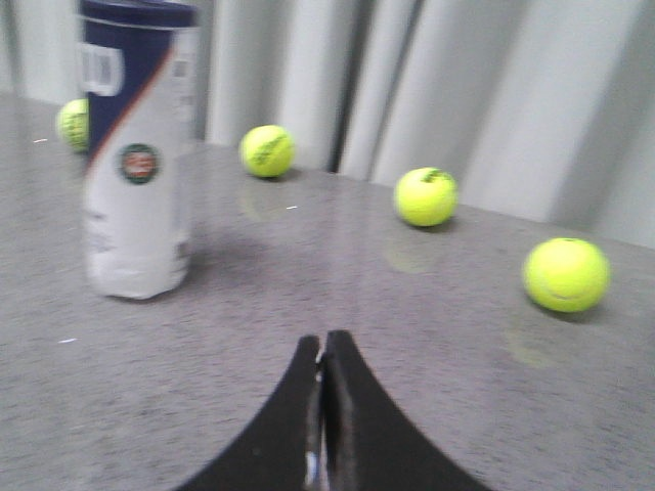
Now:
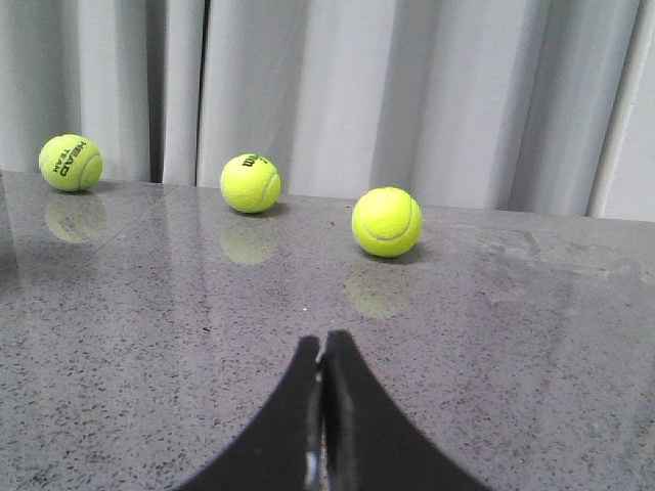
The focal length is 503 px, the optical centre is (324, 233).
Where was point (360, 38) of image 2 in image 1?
[577, 52]
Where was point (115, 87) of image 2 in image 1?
[315, 80]
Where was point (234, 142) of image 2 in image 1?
[418, 144]
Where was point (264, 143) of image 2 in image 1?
[447, 148]
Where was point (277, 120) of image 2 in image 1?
[464, 126]
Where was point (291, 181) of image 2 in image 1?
[466, 187]
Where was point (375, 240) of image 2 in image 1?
[548, 295]
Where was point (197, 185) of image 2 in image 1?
[374, 181]
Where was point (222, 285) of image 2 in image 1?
[385, 315]
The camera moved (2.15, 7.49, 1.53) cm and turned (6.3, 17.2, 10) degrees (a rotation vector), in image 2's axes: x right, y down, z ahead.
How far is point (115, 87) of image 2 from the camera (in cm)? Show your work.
Same point in image 1: (315, 80)
Lens distortion: small
Corrected for the turn = (315, 80) rotated by (-6.3, -17.2, -10) degrees = (138, 149)
Shift in y = 149 - 87 = 62 px
Pixels from centre = 149 - 233 = -84 px
Depth = (focal length * move down - pixels from centre * move ahead) / shift = (503 * 7.49 - (-84) * 1.53) / 62 = (3767.47 - (-128.52)) / 62 = 3895.99 / 62 = 62.8 cm
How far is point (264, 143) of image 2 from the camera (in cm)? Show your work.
Same point in image 1: (447, 148)
Lens distortion: small
Corrected for the turn = (447, 148) rotated by (-6.3, -17.2, -10) degrees = (282, 199)
Shift in y = 199 - 143 = 56 px
Pixels from centre = 199 - 233 = -34 px
Depth = (focal length * move down - pixels from centre * move ahead) / shift = (503 * 7.49 - (-34) * 1.53) / 56 = (3767.47 - (-52.02)) / 56 = 3819.49 / 56 = 68.2 cm
